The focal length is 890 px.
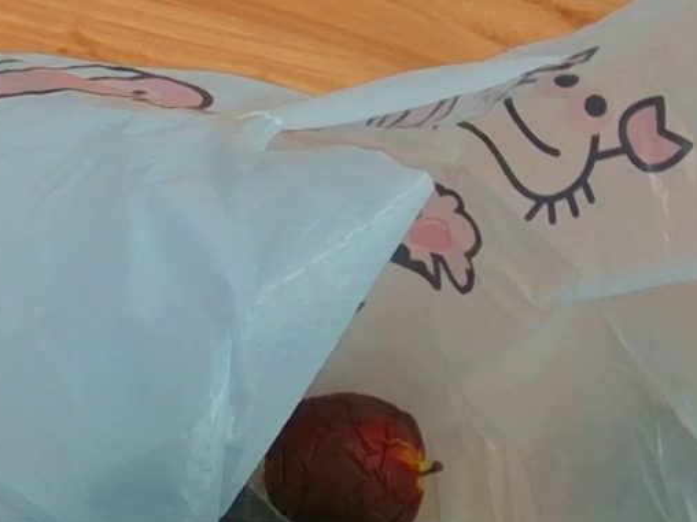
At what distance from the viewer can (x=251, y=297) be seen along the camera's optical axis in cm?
9.4

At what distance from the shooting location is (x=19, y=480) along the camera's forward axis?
0.09 m

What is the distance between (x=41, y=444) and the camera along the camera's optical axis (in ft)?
0.29

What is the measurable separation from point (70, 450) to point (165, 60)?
0.44m

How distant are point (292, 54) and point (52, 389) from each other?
0.45 metres

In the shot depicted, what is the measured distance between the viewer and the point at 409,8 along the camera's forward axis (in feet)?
1.84

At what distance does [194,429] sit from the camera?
0.09 meters

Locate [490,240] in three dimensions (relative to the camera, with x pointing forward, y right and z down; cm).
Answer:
(29.9, 4.4, -0.6)

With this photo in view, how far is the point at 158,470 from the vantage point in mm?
88

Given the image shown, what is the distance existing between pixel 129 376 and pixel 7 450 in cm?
1.6

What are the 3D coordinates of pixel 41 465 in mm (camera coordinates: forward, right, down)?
(89, -32, 22)

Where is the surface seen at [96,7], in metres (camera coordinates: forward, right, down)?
(0.505, -0.145, -0.146)

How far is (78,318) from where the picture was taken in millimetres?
94

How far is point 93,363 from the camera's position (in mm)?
92

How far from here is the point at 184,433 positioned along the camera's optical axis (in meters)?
0.09
